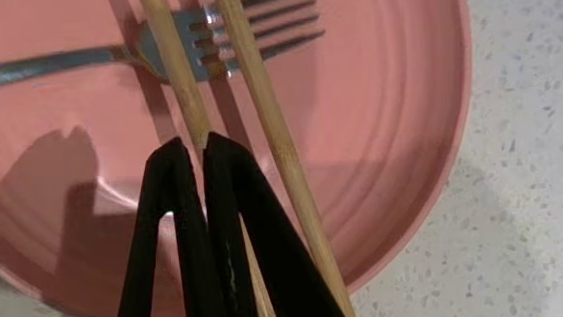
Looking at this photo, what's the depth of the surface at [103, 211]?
21.4 cm
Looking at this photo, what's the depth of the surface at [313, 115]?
25.1 cm
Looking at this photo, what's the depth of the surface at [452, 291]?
27.7 cm
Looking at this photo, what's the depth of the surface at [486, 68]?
30.1 cm
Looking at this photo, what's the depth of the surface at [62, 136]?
21.4 cm
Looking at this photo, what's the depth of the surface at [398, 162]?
25.1 cm
